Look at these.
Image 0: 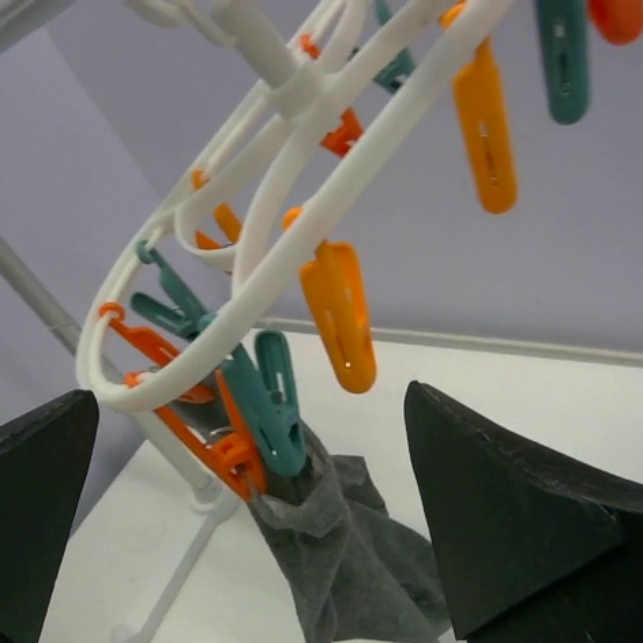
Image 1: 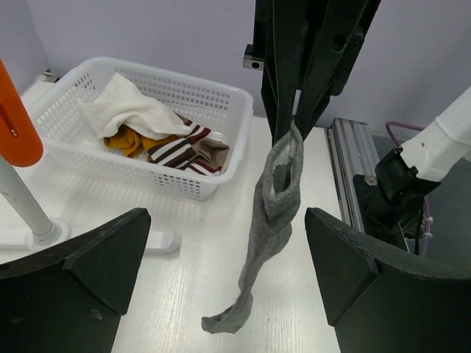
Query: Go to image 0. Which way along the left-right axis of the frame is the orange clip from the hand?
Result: right
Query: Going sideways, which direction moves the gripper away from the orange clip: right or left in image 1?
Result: right
